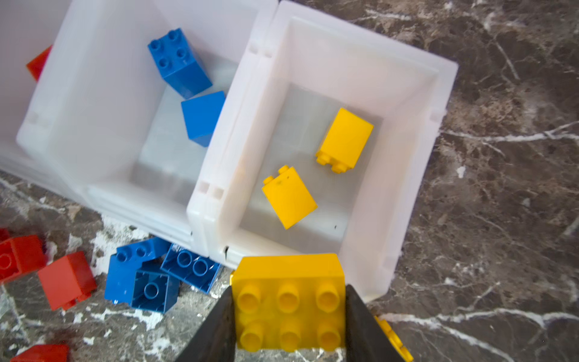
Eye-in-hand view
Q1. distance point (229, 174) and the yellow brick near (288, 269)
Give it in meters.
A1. 0.065 meters

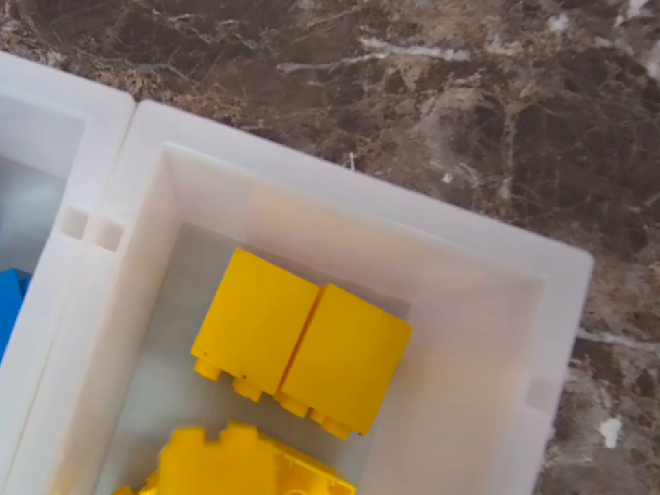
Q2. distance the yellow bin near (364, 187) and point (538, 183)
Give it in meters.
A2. 0.129 meters

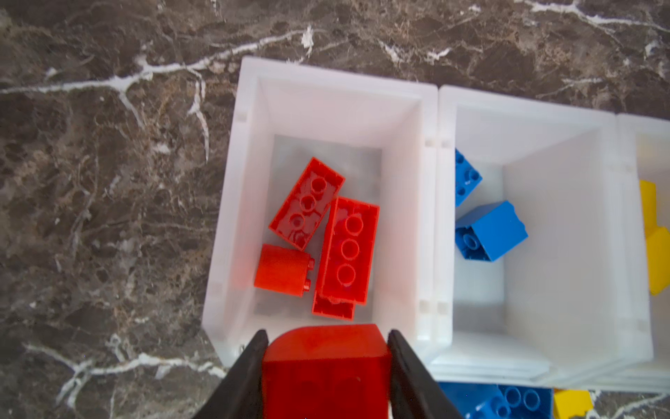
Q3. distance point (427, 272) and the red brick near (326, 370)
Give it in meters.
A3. 0.082 meters

